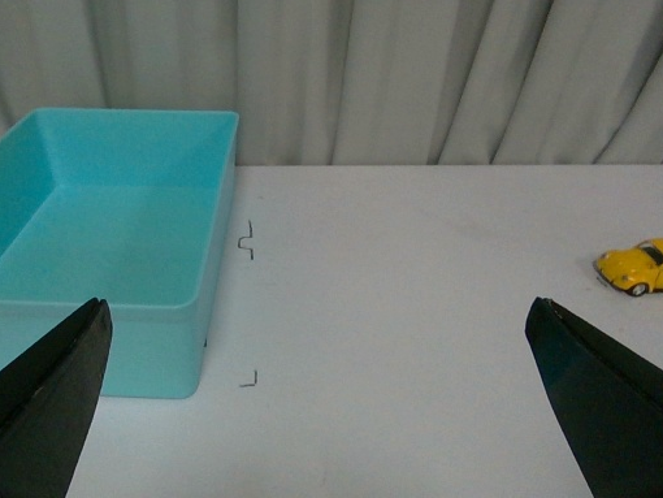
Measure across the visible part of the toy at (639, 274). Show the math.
Physical size ≈ 4.5 cm
Edge pixels: (636, 245), (642, 294)
Apparent size = √((642 − 636)² + (294 − 245)²) = 49 px
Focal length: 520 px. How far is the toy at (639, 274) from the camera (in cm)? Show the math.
Distance = focal length × physical size ÷ apparent size = 520 × 4.5 ÷ 49 = 47.8 cm
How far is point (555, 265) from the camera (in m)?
0.522
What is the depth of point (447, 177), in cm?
68.2
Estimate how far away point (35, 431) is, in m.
0.074
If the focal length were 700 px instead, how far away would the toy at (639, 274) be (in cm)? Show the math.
Distance = focal length × physical size ÷ apparent size = 700 × 4.5 ÷ 49 = 64.3 cm
